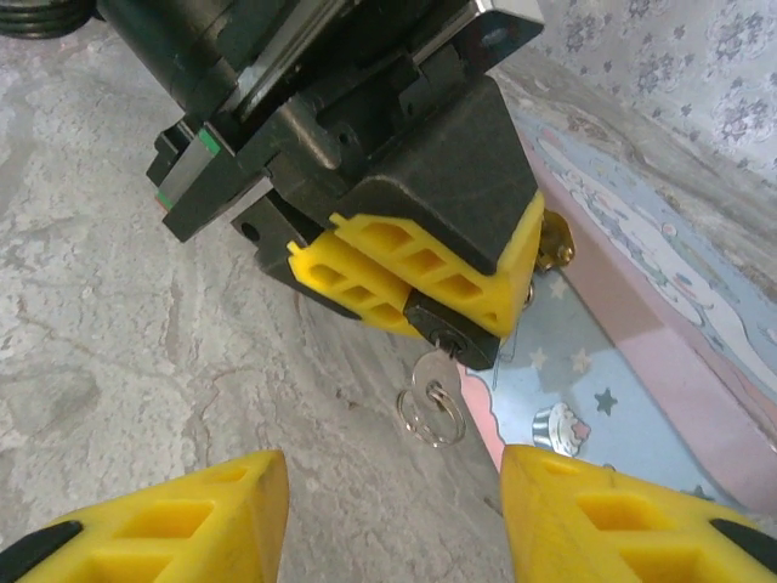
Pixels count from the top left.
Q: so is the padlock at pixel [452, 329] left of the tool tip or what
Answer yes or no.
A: No
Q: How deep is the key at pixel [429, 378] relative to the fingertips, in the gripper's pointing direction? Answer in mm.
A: Approximately 112 millimeters
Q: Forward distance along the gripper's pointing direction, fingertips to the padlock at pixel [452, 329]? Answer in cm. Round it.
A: Approximately 4 centimeters
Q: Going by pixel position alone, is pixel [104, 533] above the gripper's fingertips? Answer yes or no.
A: No
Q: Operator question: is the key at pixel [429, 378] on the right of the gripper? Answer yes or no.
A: Yes
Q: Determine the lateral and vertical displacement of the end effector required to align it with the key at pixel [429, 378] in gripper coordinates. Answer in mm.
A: 17 millimeters right, 58 millimeters down
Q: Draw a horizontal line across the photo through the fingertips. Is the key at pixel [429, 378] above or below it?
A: Above
